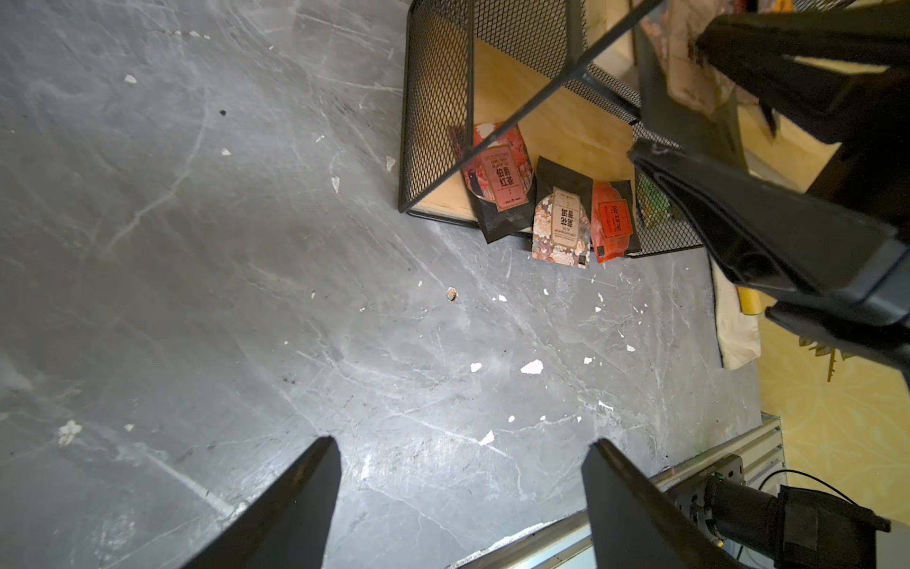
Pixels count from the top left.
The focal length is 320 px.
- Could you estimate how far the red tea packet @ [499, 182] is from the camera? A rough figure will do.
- 26 centimetres.
